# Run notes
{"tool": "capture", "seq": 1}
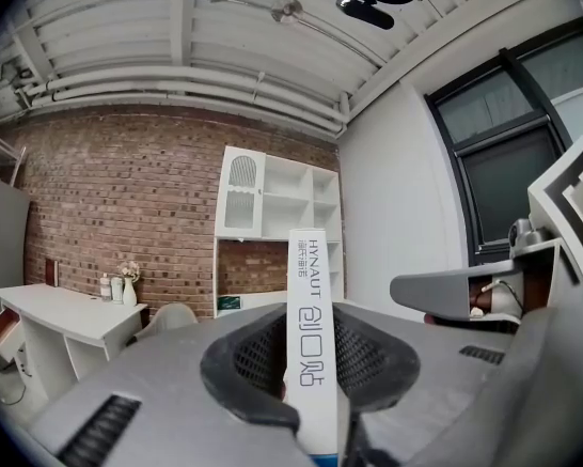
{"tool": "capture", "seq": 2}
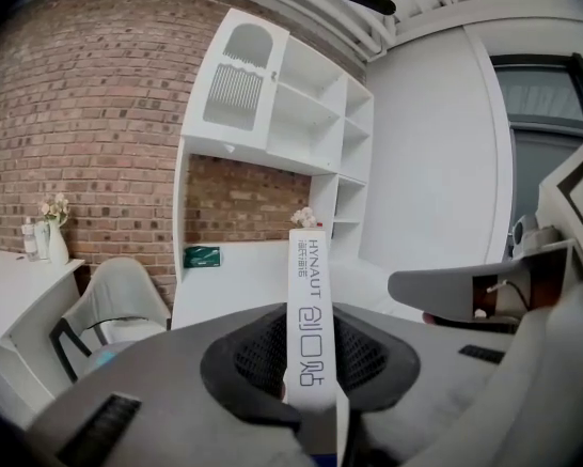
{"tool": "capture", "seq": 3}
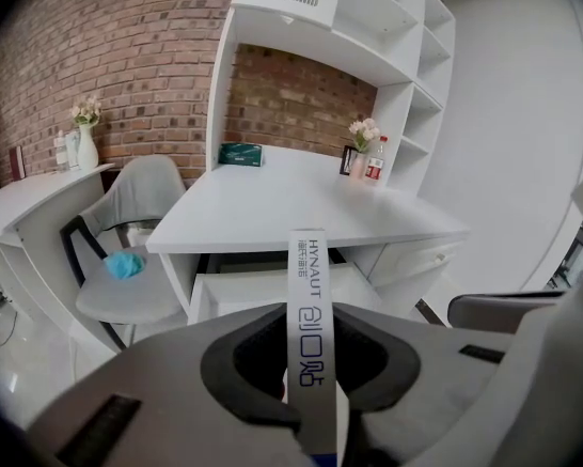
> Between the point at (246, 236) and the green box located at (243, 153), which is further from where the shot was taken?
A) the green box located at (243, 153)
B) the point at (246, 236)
A)
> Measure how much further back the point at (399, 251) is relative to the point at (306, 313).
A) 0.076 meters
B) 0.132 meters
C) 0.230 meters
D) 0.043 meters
C)
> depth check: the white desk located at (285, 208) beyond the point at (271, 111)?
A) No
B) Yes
A)
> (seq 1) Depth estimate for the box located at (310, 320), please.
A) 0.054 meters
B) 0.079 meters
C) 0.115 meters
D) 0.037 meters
B)
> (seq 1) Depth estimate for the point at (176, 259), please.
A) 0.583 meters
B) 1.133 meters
B)
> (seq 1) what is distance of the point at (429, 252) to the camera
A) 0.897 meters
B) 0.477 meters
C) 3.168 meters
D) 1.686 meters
A)
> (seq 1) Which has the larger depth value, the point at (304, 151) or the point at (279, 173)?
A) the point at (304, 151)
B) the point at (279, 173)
A)
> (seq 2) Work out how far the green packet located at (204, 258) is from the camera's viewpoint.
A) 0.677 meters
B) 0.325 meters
A)
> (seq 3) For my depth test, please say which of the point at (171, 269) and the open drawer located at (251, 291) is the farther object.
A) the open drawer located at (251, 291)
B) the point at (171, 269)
A)
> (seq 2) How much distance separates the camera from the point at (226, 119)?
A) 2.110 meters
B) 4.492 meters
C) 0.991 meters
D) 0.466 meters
D)
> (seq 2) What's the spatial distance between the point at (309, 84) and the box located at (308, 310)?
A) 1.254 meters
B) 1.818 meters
A)
